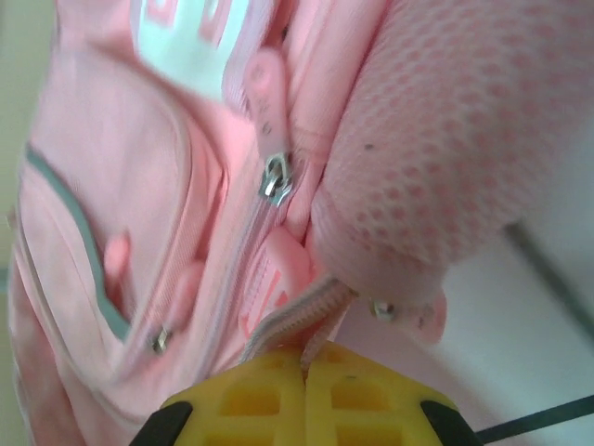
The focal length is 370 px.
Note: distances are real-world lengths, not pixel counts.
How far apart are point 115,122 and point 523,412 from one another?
0.219 m

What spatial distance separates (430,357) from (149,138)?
15.5cm

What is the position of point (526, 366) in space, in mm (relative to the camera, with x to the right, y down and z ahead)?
(70, 42, 110)

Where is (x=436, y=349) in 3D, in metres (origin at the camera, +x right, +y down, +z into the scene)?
(0.051, 0.044, 0.132)

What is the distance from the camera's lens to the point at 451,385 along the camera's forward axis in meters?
0.126

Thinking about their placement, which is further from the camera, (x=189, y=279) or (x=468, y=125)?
(x=189, y=279)

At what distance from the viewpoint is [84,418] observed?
0.795 ft

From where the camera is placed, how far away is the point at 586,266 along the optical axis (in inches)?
3.95

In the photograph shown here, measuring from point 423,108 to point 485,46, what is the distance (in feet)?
0.048

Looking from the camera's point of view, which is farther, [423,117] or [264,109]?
[264,109]

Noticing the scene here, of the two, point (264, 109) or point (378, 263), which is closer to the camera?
point (378, 263)

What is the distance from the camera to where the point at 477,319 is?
0.401ft

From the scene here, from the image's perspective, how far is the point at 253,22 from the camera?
118 millimetres

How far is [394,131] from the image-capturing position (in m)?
0.074

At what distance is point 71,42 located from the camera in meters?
0.222

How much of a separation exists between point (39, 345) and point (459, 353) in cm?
29.4

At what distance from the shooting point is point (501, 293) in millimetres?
117

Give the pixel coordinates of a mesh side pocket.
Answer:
[436, 150]
